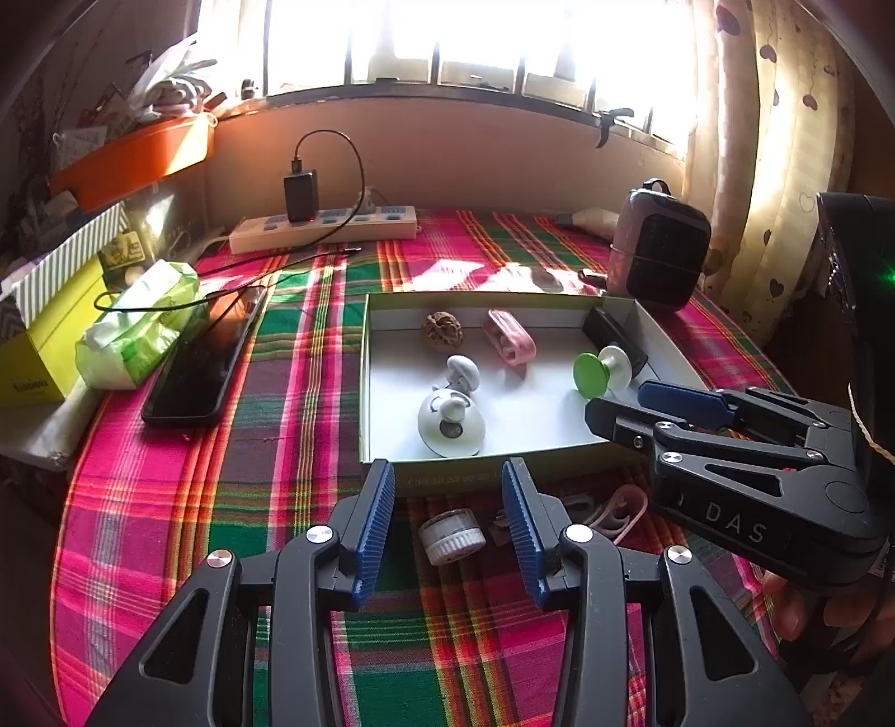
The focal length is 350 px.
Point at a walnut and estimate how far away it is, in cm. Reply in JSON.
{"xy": [442, 331], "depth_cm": 23.7}
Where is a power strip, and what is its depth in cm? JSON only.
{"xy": [325, 227], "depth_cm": 37.8}
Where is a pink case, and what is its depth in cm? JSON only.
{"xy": [509, 339], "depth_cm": 23.8}
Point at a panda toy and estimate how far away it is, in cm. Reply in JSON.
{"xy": [451, 420], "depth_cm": 18.2}
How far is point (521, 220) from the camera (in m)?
0.524
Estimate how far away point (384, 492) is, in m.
0.103
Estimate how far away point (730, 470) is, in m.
0.071
